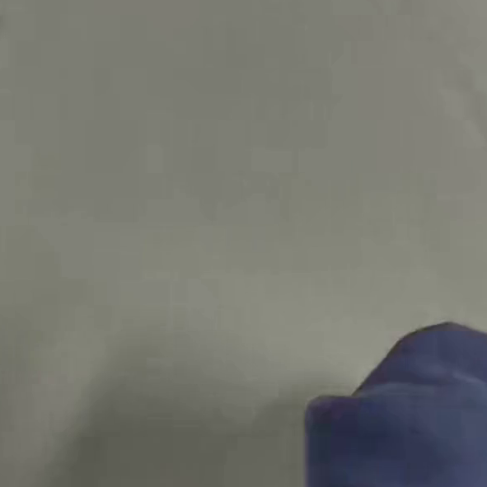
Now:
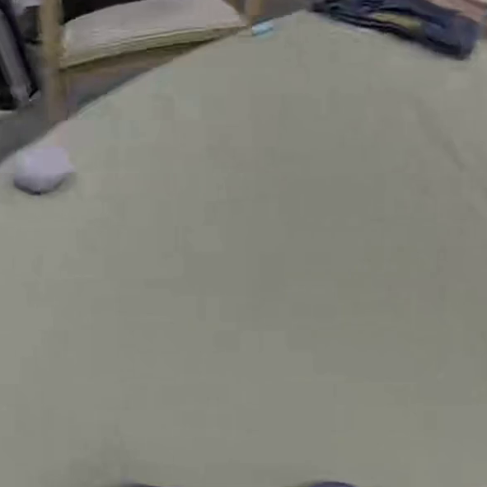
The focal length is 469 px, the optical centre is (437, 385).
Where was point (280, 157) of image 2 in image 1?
[237, 9]
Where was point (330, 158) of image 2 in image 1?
[293, 16]
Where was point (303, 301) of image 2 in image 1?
[249, 173]
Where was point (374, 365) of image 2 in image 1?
[325, 254]
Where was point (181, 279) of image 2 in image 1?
[109, 141]
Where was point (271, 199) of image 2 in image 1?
[222, 54]
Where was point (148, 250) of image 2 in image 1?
[73, 106]
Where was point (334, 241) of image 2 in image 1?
[289, 108]
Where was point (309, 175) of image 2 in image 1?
[268, 32]
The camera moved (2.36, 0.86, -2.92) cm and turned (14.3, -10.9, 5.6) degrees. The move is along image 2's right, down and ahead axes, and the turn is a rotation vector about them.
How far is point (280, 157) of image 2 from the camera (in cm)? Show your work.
Same point in image 1: (237, 9)
Lens distortion: too large to triangulate
Depth by eye ≈ 37.8 cm
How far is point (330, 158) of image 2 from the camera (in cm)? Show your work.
Same point in image 1: (293, 16)
Lens distortion: too large to triangulate
Depth by eye ≈ 39.5 cm
